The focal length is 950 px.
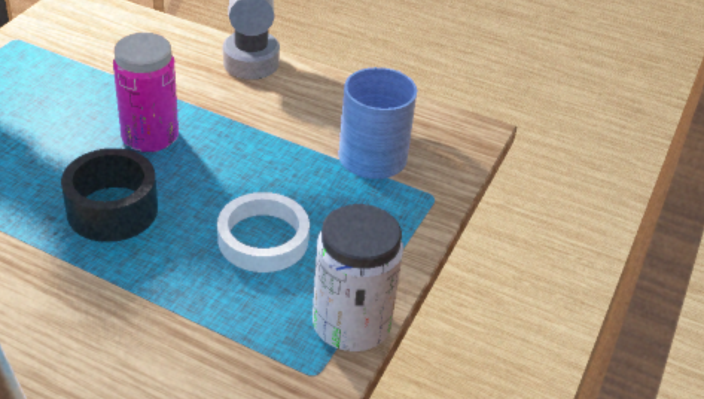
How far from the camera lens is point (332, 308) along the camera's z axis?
882 mm

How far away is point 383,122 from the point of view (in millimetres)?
1056

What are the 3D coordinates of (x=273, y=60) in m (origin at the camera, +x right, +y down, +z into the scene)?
(-0.103, -0.181, 1.232)

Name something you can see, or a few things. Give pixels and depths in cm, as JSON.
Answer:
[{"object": "jar", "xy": [356, 277], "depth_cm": 84.5}]

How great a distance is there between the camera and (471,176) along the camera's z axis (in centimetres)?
112.8

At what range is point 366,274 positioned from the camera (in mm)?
844

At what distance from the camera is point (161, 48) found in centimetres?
105.1

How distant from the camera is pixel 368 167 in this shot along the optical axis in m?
1.10

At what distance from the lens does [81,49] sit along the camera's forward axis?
1.26 meters

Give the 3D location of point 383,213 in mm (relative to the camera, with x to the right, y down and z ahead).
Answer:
(28, 13, 877)

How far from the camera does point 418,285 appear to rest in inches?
39.10
